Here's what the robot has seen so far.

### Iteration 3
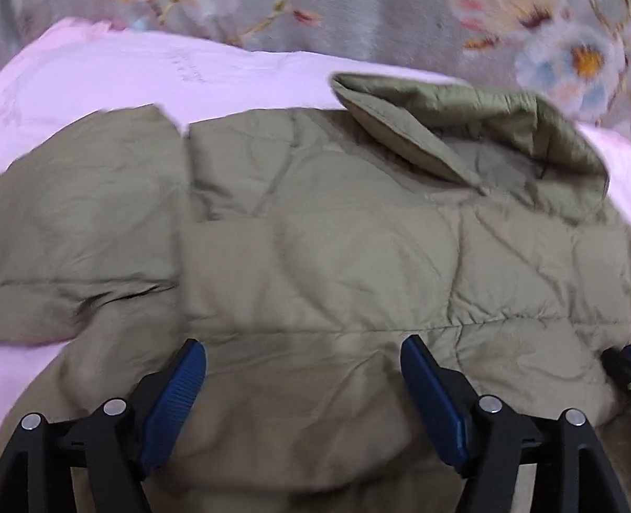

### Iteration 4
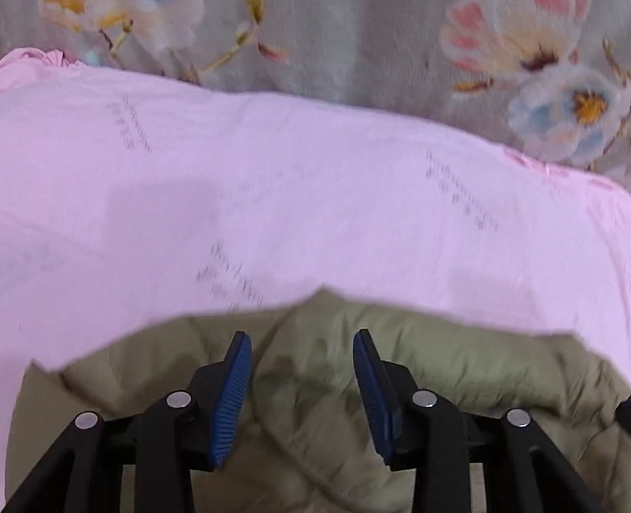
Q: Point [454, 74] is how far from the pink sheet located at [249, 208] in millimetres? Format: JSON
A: {"value_mm": 299}
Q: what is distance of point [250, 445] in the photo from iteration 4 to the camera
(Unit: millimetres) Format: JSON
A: {"value_mm": 146}
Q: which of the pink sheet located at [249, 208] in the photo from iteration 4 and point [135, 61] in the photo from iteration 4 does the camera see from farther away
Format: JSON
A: {"value": "point [135, 61] in the photo from iteration 4"}
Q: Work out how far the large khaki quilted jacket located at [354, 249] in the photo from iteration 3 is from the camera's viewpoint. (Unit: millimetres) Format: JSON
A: {"value_mm": 155}
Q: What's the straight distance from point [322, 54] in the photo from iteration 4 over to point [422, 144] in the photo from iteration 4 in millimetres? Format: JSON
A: {"value_mm": 158}
